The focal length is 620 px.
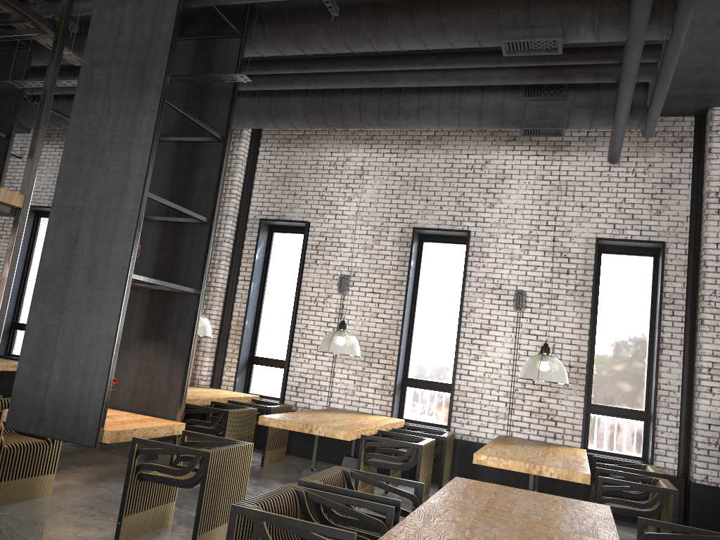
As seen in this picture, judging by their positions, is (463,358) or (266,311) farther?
(266,311)

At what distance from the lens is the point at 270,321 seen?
31.3 feet

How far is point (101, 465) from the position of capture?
662cm

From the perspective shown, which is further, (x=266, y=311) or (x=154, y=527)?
(x=266, y=311)

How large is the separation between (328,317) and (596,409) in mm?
3745

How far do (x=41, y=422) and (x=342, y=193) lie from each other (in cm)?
558

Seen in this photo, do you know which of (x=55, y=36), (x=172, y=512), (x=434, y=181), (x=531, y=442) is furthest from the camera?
(x=434, y=181)

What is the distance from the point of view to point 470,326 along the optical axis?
8.27m

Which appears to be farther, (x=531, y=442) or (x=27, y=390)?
(x=531, y=442)

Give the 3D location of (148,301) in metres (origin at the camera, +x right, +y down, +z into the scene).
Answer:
(-1.90, 0.39, 5.59)

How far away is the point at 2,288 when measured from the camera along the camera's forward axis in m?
2.86

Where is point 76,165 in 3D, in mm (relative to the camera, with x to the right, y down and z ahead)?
(-2201, -713, 4847)

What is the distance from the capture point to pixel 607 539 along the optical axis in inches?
123

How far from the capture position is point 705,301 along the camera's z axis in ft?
23.6

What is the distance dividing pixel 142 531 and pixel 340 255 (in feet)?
16.7

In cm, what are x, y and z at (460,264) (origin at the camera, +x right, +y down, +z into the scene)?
(142, 10, 878)

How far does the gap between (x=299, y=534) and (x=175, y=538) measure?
2170 mm

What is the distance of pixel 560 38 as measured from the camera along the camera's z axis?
5055mm

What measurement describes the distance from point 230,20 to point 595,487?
5.56 metres

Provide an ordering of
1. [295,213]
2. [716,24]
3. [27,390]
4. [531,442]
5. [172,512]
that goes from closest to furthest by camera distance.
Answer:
[27,390]
[172,512]
[716,24]
[531,442]
[295,213]

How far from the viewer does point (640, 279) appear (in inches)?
315

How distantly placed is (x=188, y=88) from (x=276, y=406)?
411 cm

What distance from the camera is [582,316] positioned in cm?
786
